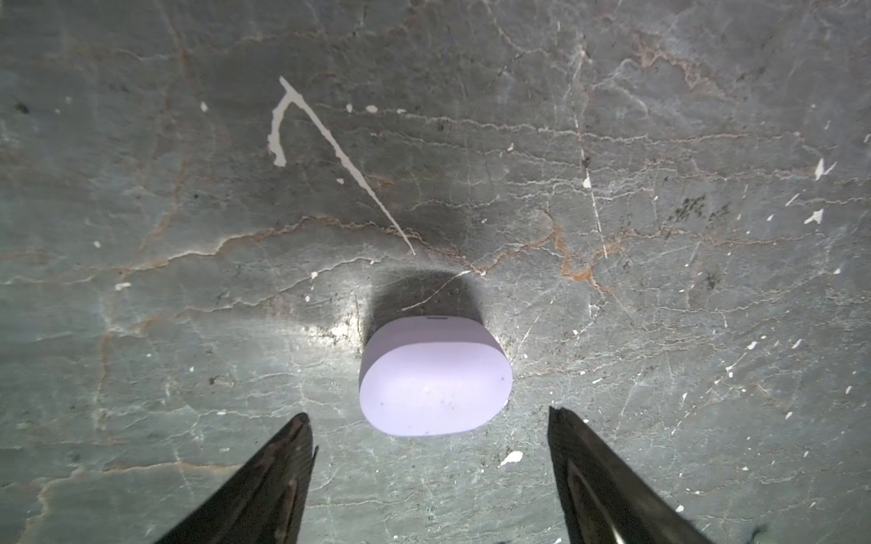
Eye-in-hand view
How far is the shut lilac charging case from me, looking through this camera?
1: 64 millimetres 2: 195 millimetres 3: 112 millimetres 4: 340 millimetres
Answer:
3
Can the hand, opened 100 millimetres, get around the shut lilac charging case?
1: No 2: Yes
Answer:
2
